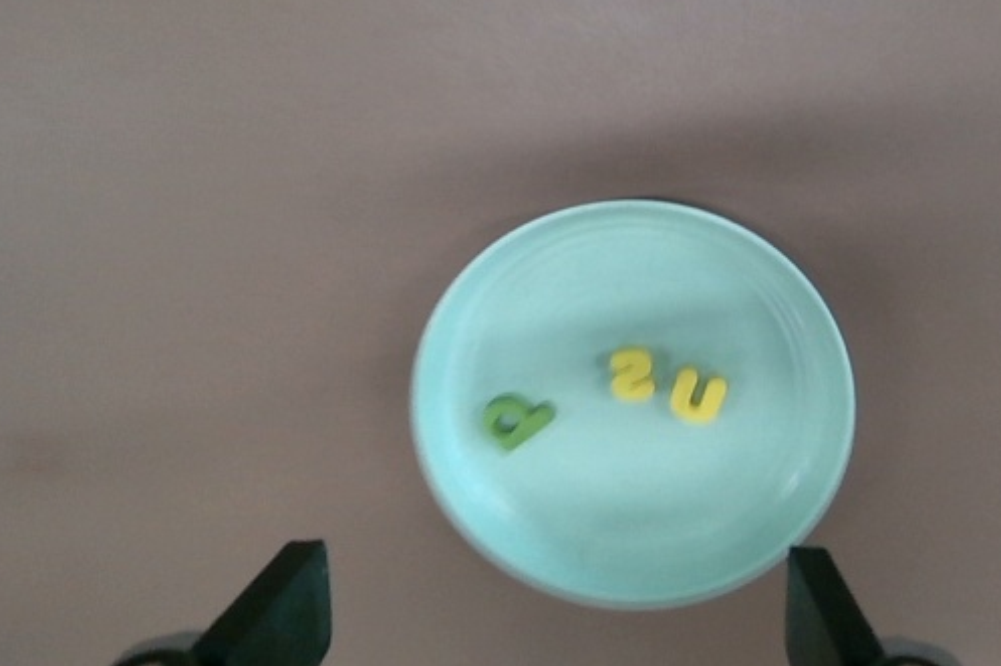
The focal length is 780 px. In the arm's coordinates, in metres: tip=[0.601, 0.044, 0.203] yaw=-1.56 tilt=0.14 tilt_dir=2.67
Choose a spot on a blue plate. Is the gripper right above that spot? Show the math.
Blue plate: pixel (641, 500)
Spot straight below the gripper: (618, 308)
Error right in the picture ~ 0.010 m
Error up in the picture ~ -0.099 m
Picture right, in the arm's axes = (cos(yaw), sin(yaw)) = (cos(-1.56), sin(-1.56)) = (0.011, -1.000)
Picture up, in the arm's axes = (-sin(yaw), cos(yaw)) = (1.000, 0.011)
Move = error right * picture right + error up * picture up = 0.010 * (0.011, -1.000) + (-0.099) * (1.000, 0.011) = (-0.099, -0.011) m
Target = tip + move = (0.601, 0.044) + (-0.099, -0.011) = (0.502, 0.033) m
Length of the move = sqrt((-0.099)**2 + (-0.011)**2) = 0.100 m
Lined up (within 0.02 m)? 0.100 >= 0.02, so no
